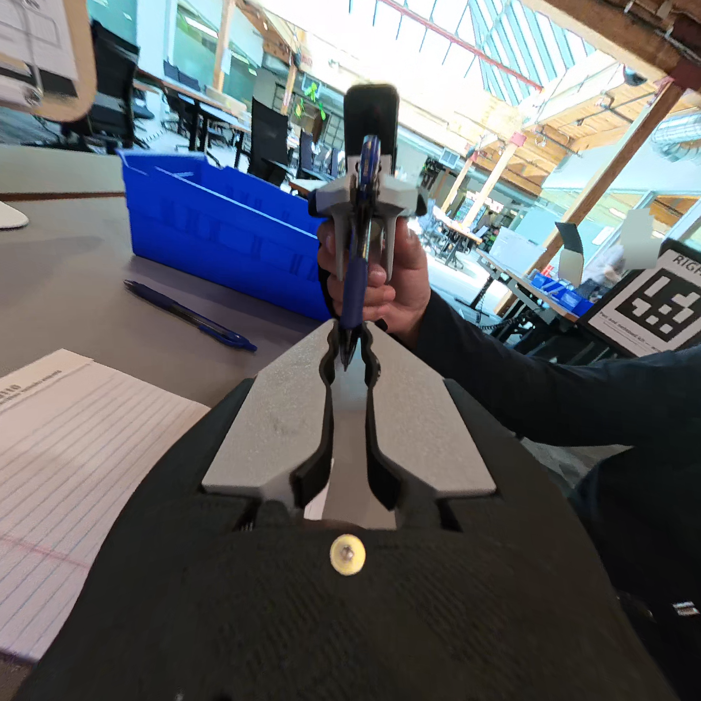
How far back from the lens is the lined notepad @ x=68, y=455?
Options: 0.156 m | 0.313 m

0.156 m

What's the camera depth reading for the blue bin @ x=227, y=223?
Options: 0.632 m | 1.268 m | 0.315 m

0.315 m

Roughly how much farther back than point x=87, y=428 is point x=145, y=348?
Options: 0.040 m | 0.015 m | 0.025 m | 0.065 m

0.065 m

